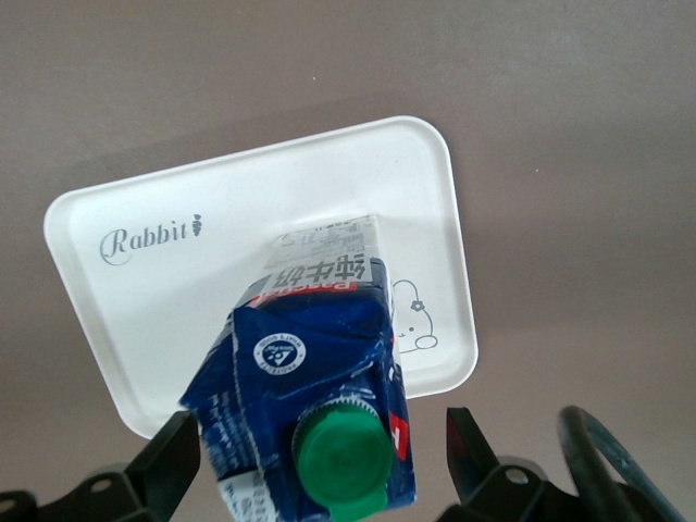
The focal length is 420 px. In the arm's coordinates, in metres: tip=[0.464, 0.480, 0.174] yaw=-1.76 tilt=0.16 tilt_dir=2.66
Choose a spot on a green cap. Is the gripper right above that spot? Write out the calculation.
Green cap: pixel (342, 448)
Spot straight below the gripper: (322, 415)
Gap right in the image ≈ 0.010 m
Gap up in the image ≈ 0.014 m, ignoring height (the point only appears below the landing spot because of the viewpoint)
Image right, in the arm's axes = (cos(yaw), sin(yaw)) = (cos(-1.76), sin(-1.76)) = (-0.188, -0.982)
Image up, in the arm's axes = (-sin(yaw), cos(yaw)) = (0.982, -0.188)
Move = gap right * image right + gap up * image up = 0.010 * (-0.188, -0.982) + 0.014 * (0.982, -0.188) = (0.012, -0.012) m
New position = tip + move = (0.464, 0.480) + (0.012, -0.012) = (0.476, 0.468) m
Length of the move = sqrt(0.012^2 + (-0.012)^2) = 0.017 m
Lined up (within 0.02 m)? 0.017 < 0.02, so yes
